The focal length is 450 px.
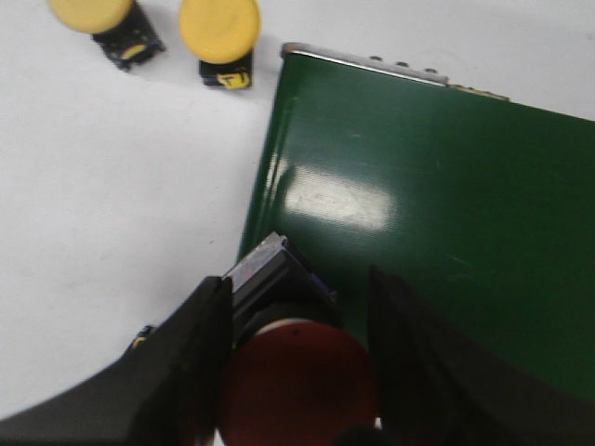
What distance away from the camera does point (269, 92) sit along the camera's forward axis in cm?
28.5

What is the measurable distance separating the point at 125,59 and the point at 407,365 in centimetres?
22.0

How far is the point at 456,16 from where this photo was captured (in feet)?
0.958

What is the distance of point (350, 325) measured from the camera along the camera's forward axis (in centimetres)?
22.4

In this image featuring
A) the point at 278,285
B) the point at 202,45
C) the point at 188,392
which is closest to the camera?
the point at 188,392

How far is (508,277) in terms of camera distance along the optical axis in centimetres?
22.8

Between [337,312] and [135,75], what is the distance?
0.683 feet

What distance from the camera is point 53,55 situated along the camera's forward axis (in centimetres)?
27.8

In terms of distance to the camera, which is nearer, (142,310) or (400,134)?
(400,134)

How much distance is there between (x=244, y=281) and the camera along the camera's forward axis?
0.147 m

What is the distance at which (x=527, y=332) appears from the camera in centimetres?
22.9

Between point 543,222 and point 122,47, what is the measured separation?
0.233m

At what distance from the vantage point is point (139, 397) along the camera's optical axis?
6.6 centimetres

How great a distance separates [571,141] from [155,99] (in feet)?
0.758

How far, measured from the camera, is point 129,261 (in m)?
0.284

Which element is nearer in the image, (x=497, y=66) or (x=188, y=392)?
(x=188, y=392)

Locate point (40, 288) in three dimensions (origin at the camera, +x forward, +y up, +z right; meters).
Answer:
(0.282, -0.053, -0.158)

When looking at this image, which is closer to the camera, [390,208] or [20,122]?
[390,208]

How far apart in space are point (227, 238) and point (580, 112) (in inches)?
9.52

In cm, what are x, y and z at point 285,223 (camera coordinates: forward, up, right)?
(22.0, -1.0, -0.6)

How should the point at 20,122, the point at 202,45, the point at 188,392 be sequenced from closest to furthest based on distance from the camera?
the point at 188,392 < the point at 202,45 < the point at 20,122

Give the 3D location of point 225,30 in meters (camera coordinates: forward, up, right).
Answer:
(0.210, 0.079, -0.033)

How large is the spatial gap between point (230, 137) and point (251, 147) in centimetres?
1.5
